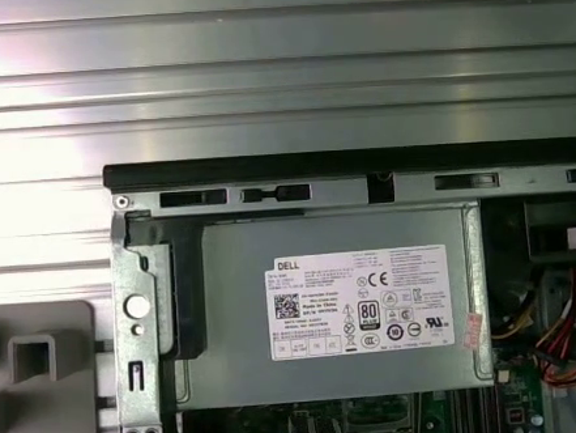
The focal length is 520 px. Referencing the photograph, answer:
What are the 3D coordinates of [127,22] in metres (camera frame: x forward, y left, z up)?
(0.390, 0.120, 0.145)

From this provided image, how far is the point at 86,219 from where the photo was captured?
374mm

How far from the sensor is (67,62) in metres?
0.39

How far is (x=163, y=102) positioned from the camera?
0.39m

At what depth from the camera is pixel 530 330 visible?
339 millimetres

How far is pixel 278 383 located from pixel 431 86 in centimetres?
27.1

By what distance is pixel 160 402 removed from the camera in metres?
0.20

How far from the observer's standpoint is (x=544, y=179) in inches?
8.46

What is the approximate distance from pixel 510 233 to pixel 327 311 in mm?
214

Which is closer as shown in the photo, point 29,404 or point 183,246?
point 183,246

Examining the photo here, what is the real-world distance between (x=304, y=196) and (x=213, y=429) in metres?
0.21

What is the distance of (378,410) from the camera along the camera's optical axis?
1.134 ft

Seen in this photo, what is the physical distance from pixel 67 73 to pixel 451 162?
0.982 ft

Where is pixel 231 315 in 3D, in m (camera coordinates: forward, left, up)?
(0.213, 0.023, -0.041)

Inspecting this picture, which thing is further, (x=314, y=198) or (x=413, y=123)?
(x=413, y=123)

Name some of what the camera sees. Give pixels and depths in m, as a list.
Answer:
- fixture [8, 417]: 0.352 m

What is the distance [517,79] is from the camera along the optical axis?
1.301ft

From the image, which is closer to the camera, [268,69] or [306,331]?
[306,331]
